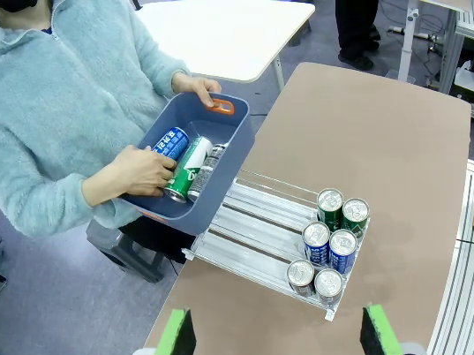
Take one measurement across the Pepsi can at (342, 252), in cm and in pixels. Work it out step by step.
Actual size: about 4.5 cm
Opposite edges: (330, 252), (355, 252)
Apparent size = 355 - 330 = 25 px
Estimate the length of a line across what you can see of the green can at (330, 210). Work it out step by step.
Actual size: about 4.6 cm
Opposite edges: (318, 210), (342, 210)
Apparent size = 342 - 318 = 24 px
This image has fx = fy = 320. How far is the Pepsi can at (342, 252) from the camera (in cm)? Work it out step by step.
Depth = focal length * actual size / apparent size = 320 * 4.5 / 25 = 57.6 cm
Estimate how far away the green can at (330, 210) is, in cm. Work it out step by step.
Depth = focal length * actual size / apparent size = 320 * 4.6 / 24 = 61.3 cm
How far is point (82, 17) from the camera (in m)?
0.460
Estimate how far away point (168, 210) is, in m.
0.599
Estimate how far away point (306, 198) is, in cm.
78.0
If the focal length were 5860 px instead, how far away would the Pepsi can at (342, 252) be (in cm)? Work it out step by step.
Depth = focal length * actual size / apparent size = 5860 * 4.5 / 25 = 1054.8 cm
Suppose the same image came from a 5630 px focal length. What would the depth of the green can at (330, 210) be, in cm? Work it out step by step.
Depth = focal length * actual size / apparent size = 5630 * 4.6 / 24 = 1079.1 cm
